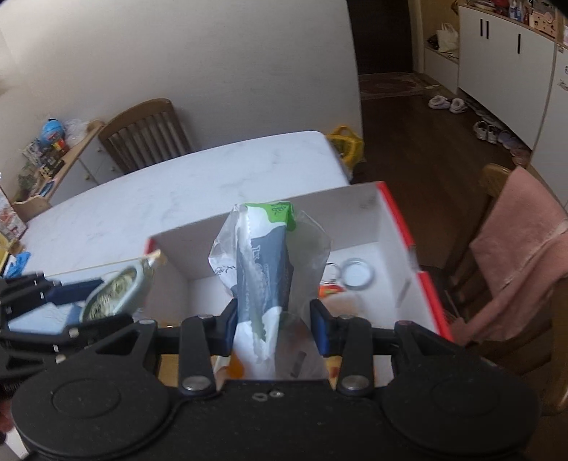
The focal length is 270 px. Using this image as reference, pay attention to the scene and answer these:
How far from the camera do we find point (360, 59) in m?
2.270

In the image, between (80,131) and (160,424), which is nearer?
(160,424)

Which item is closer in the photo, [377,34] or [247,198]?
[247,198]

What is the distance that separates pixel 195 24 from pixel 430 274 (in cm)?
123.4

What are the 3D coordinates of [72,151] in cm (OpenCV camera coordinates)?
(-100.8, -39.4, 95.9)

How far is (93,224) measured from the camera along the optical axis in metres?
0.546

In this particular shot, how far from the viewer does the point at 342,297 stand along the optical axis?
0.913ft

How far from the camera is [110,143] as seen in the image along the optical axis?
43.16 inches

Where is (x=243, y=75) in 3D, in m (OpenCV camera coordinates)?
(-0.173, -0.694, 1.050)

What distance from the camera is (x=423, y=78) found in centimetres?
219.6

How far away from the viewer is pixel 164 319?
0.272 meters

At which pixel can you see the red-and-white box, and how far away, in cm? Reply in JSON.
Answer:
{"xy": [358, 209], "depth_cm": 29.6}

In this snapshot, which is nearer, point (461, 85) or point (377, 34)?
point (461, 85)

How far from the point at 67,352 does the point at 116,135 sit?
134.6 cm

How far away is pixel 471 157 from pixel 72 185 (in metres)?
2.212

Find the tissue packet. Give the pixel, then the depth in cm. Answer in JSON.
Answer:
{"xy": [268, 281], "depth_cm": 10.2}

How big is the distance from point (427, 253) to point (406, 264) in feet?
3.345

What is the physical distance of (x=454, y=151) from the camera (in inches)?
59.03

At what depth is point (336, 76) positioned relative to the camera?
3.568ft
